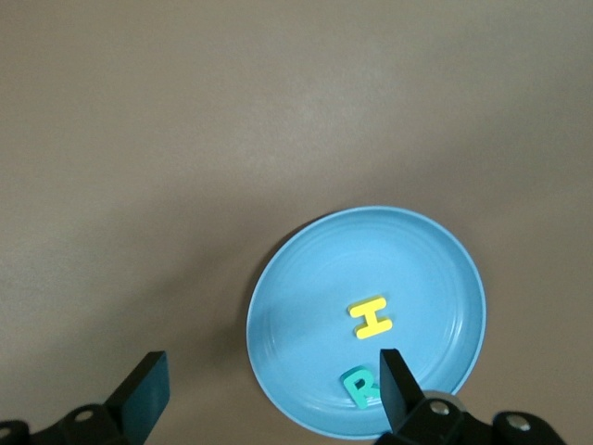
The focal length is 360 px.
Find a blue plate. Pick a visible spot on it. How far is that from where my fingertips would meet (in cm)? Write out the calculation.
Where the fingertips would meet: at (274, 354), depth ≈ 16.4 cm
Blue plate: at (359, 254), depth ≈ 29.7 cm
Ahead = object depth - fingertip depth = 29.7 - 16.4 = 13.3 cm
Right of the fingertips ≈ 6.1 cm
Down from the fingertips ≈ -3.5 cm
Total distance = sqrt(ahead^2 + right^2 + down^2) = sqrt(13.3^2 + 6.1^2 + (-3.5)^2) = 15.0 cm
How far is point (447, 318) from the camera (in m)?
0.311
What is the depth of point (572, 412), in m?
0.349
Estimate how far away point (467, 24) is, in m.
0.288
